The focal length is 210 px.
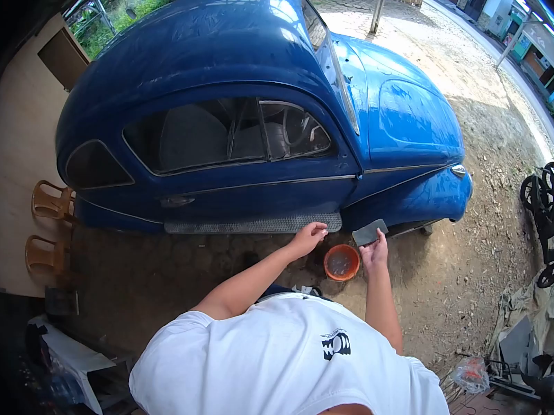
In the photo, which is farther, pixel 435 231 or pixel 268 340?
pixel 435 231

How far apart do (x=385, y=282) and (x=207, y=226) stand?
120.1 cm

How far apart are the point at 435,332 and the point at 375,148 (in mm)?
1644

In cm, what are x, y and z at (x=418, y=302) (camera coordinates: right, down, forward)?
(112.6, 76.5, 129.9)

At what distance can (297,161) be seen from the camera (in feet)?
2.59

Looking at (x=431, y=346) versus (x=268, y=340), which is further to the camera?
(x=431, y=346)

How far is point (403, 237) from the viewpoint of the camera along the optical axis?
1470mm

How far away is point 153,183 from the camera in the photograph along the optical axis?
0.82 metres

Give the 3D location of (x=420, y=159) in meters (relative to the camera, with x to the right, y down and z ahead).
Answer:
(0.688, -0.242, 0.842)

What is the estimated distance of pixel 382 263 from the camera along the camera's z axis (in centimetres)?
52.8

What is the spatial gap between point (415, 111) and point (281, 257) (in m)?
0.96

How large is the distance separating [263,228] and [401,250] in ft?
3.58

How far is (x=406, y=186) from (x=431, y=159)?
0.677 feet

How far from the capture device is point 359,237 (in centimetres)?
65.9

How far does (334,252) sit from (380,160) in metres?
0.75

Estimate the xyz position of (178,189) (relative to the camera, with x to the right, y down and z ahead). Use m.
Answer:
(-0.441, -0.083, 0.878)

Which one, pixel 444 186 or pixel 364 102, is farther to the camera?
pixel 444 186

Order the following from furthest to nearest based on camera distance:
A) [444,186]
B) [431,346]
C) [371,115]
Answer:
[431,346] > [444,186] > [371,115]

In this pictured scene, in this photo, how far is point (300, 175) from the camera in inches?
32.45

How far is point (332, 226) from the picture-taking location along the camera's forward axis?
4.534 ft

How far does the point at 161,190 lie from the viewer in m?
0.86

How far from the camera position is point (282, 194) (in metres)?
1.21

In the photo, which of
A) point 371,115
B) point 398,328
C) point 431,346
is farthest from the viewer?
point 431,346
